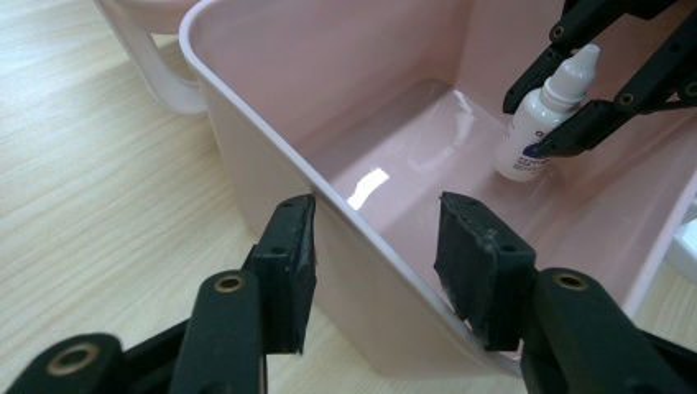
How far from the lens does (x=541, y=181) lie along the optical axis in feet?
0.869

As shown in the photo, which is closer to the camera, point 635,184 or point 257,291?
point 257,291

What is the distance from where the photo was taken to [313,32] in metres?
0.171

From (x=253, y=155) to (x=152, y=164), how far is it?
156mm

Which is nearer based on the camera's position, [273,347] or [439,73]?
[273,347]

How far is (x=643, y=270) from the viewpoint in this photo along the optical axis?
0.082m

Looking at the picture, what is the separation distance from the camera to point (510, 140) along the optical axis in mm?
208

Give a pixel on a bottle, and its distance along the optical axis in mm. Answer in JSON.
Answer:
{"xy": [538, 123], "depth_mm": 187}

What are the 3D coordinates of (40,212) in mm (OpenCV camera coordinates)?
(-179, 9, 205)

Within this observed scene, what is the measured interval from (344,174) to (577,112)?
0.453 ft

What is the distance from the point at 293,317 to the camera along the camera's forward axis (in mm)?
72

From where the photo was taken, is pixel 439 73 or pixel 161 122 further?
pixel 439 73

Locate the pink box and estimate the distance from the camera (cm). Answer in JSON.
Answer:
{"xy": [272, 164], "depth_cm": 10.1}

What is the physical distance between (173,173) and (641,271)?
0.776ft

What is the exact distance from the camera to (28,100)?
0.241 metres

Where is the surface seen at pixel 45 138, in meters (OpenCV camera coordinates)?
(-0.196, -0.038, 0.229)

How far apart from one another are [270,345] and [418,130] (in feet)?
0.748

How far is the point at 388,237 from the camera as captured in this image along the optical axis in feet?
0.745

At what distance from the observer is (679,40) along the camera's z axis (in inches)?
5.57
